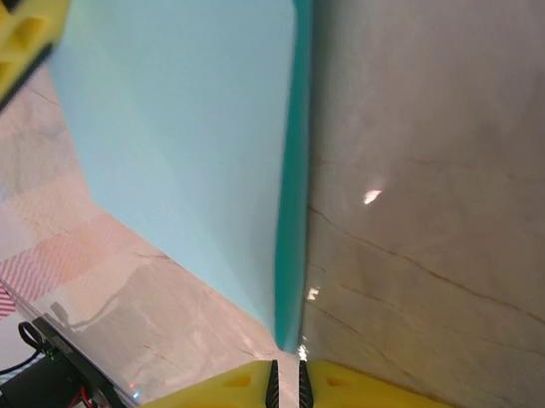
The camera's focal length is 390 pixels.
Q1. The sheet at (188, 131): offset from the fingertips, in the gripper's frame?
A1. Left by 2.1 cm, then up by 5.5 cm, then forward by 1.4 cm

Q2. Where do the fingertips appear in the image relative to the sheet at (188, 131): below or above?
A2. Below

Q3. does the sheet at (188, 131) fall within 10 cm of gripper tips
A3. Yes

